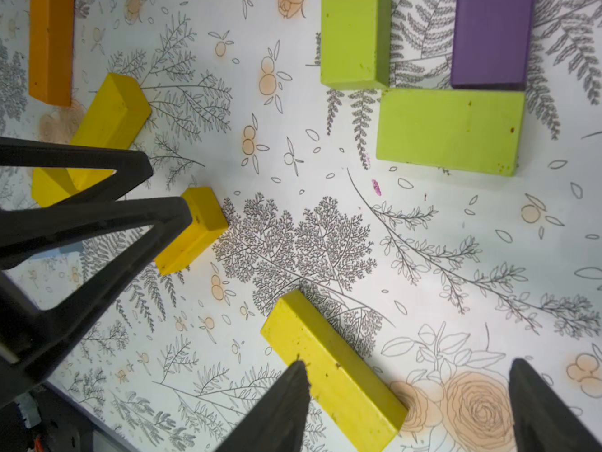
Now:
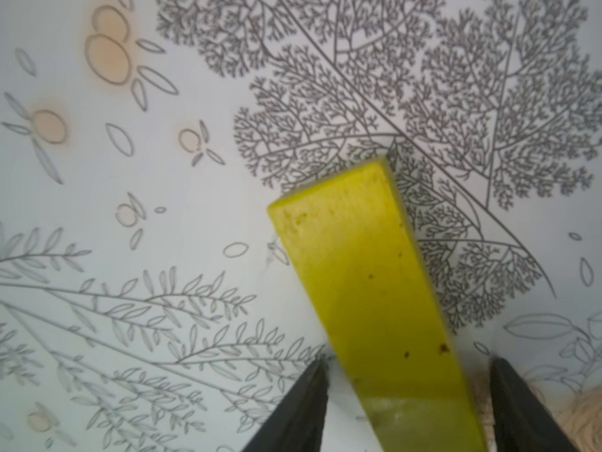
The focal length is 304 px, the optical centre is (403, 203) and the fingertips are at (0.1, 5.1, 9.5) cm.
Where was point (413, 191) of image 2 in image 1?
[314, 298]
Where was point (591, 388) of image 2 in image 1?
[447, 379]
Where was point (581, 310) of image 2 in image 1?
[411, 330]
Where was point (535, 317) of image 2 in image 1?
[391, 341]
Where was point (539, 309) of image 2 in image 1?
[391, 337]
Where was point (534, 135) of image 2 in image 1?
[344, 254]
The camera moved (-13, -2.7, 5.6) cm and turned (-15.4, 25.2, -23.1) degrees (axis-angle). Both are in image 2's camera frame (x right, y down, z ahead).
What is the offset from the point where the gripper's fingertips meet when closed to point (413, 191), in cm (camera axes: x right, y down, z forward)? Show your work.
Same point in image 1: (314, 298)
Lens distortion: small
Without the rotation = (314, 298) rotated by (15.4, -25.2, 23.1) degrees = (120, 145)
Parallax in x = 120 − 413 = -293 px
Pixels from centre = 120 − 403 = -283 px
Depth = (focal length × move right − pixels from centre × move ahead) ÷ parallax = (304 × (-13) − (-283) × 5.6) ÷ (-293) = (-3952 − (-1584.8)) ÷ (-293) = -2367.2 ÷ (-293) = 8.1 cm
Right of the camera = (x − centre x) × depth ÷ focal length = (413 − 403) × 8.1 ÷ 304 = 0.3 cm
Down from the camera = (y − centre y) × depth ÷ focal length = (191 − 203) × 8.1 ÷ 304 = -0.3 cm
Offset = (right, down, depth) − fingertips = (0.3, -0.3, 8.1) − (0.1, 5.1, 9.5) = (0.2, -5.4, -1.4) cm
Between the fingers? no
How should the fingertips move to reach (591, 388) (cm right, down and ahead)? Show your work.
Same point in image 1: (447, 379)
Lens distortion: small
Without the rotation = (447, 379) rotated by (15.4, -25.2, 23.1) degrees = (260, 269)
Parallax in x = 260 − 591 = -331 px
Pixels from centre = 260 − 403 = -143 px
Depth = (focal length × move right − pixels from centre × move ahead) ÷ parallax = (304 × (-13) − (-143) × 5.6) ÷ (-331) = (-3952 − (-800.8)) ÷ (-331) = -3151.2 ÷ (-331) = 9.5 cm
Right of the camera ≈ 5.9 cm
Down from the camera ≈ 5.4 cm
Offset = (right, down, depth) − fingertips = (5.9, 5.4, 9.5) − (0.1, 5.1, 9.5) = (5.8, 0.3, 0.0) cm
Between the fingers? no
